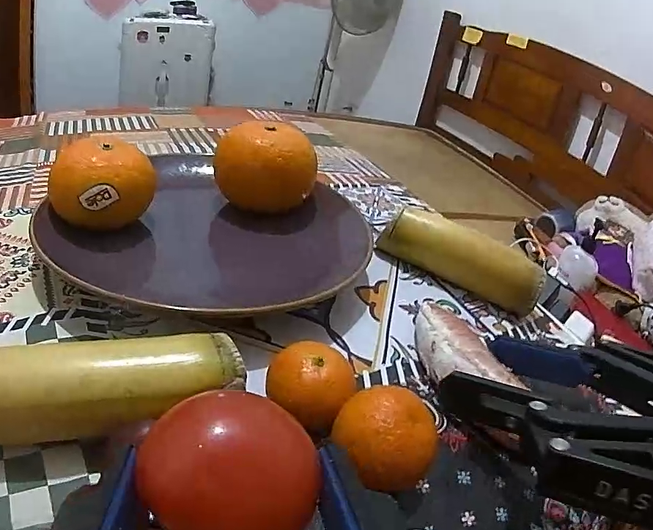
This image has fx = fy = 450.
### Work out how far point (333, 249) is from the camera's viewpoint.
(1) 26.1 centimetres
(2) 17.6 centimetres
1

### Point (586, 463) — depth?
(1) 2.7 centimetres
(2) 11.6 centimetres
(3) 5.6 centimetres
2

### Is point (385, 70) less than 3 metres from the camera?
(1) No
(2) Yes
2

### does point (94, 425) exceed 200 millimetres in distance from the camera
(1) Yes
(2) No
2

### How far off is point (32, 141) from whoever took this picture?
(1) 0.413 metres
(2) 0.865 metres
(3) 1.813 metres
2

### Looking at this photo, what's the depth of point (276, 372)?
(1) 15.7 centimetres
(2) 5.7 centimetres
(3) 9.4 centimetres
1

